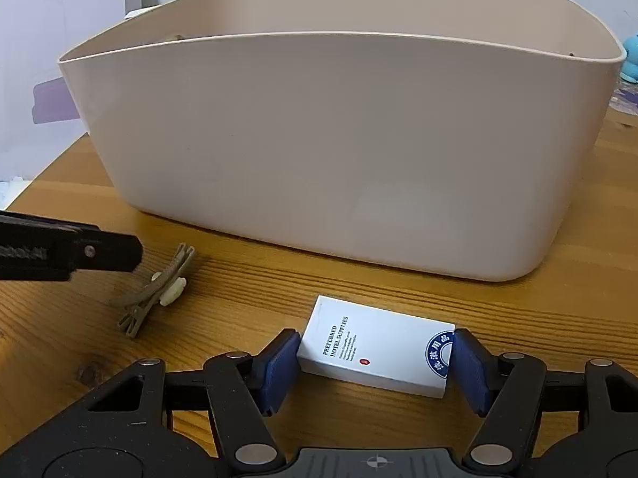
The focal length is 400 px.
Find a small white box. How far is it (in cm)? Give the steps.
Pixel: (379, 350)
Edges: (368, 386), (385, 310)
Span in the image = √((385 − 368)² + (386 − 310)²) = 78 px
True span ≈ 2.9 cm
Depth = focal length × true span ÷ span in the image = 400 × 2.9 ÷ 78 = 14.9 cm
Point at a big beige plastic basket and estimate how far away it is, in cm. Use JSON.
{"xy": [326, 149], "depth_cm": 14.4}
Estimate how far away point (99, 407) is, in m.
0.06
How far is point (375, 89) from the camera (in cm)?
12.0
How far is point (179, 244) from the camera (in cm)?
21.8
